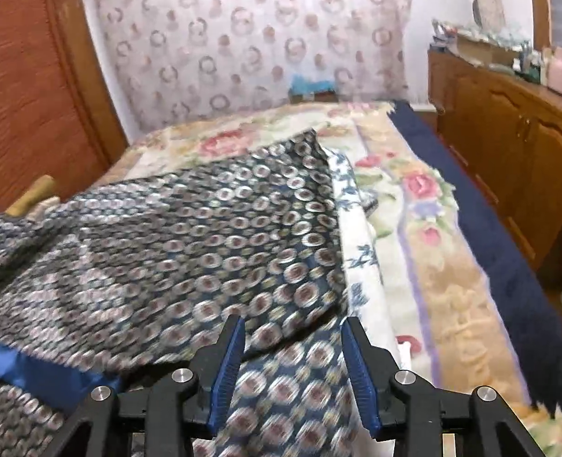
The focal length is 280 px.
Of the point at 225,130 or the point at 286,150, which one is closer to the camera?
the point at 286,150

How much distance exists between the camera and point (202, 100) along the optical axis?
1.911 m

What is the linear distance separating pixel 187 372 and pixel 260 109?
6.894ft

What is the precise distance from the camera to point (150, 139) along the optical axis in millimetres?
1330

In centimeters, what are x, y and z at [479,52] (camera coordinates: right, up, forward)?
(99.5, 93.4, 97.2)

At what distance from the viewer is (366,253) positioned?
20.2 cm

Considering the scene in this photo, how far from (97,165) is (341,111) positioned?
1.212 m

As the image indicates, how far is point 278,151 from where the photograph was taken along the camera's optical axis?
298 millimetres

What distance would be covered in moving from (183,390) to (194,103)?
2.201 meters

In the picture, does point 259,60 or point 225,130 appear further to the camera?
point 259,60

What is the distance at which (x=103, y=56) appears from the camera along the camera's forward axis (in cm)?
159.6

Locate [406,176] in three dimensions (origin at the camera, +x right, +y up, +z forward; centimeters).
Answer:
(34.9, 15.0, 72.6)

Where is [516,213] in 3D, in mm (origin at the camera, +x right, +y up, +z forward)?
(1053, 91, 941)

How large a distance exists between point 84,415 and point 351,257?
0.615 feet

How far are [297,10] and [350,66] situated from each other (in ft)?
1.778

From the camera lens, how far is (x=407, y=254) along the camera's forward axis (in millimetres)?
521

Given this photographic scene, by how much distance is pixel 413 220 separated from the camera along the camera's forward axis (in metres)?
0.589

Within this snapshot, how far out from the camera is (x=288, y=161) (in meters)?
0.287

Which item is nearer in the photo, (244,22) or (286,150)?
(286,150)

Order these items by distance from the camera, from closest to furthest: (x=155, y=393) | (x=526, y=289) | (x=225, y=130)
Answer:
(x=155, y=393)
(x=526, y=289)
(x=225, y=130)

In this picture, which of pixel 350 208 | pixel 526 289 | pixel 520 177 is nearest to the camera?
pixel 350 208

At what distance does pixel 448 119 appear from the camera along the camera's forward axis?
1539mm

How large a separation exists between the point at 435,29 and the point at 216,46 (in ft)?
5.008
